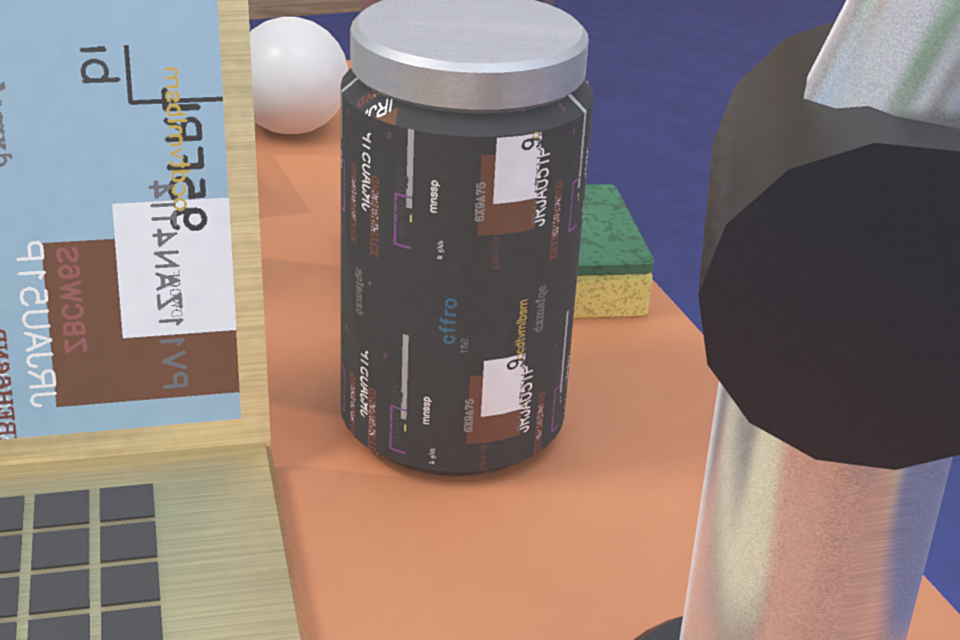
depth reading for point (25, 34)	17 inches
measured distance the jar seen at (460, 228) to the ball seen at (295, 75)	11 inches
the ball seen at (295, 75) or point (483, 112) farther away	the ball seen at (295, 75)
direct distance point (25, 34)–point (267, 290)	7 inches
